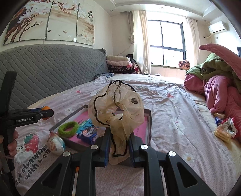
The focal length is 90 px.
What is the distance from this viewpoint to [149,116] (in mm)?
331

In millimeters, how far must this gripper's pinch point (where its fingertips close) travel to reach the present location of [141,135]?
147

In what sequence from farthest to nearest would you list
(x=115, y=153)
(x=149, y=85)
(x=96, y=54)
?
(x=96, y=54), (x=149, y=85), (x=115, y=153)

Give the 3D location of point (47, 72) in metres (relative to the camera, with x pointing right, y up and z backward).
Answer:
(-0.686, 0.312, -0.645)

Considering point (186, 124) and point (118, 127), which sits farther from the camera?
point (186, 124)

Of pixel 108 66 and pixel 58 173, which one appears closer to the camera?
pixel 58 173

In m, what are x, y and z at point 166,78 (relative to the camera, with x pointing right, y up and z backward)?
(0.730, 0.416, -1.264)

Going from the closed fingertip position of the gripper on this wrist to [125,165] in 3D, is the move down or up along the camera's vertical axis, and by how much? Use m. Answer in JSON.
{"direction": "down", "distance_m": 0.093}

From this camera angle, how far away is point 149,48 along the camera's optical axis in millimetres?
2215

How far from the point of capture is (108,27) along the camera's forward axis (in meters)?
2.051

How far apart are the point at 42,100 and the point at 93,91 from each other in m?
0.469

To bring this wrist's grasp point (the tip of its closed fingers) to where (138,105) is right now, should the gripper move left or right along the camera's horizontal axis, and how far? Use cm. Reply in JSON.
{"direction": "right", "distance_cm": 2.1}

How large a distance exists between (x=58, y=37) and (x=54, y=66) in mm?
576

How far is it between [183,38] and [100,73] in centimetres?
340.8

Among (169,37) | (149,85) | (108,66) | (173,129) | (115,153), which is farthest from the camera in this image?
(169,37)

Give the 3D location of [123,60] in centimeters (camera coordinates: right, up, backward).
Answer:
(8.9, 95.9, -179.5)

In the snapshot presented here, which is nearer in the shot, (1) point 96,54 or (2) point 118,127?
(2) point 118,127

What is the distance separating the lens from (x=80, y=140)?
9.47 inches

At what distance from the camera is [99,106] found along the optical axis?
12.8 cm

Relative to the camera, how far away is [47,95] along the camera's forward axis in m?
0.659

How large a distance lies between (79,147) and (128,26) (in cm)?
320.9

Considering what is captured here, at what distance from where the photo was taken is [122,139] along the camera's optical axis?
0.097 m

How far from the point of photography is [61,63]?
79.7 centimetres

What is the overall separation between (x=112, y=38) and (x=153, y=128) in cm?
307.7

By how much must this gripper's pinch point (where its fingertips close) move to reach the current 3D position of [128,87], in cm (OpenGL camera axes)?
(1.1, 6.2, -0.3)

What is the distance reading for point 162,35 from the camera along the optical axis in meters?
2.443
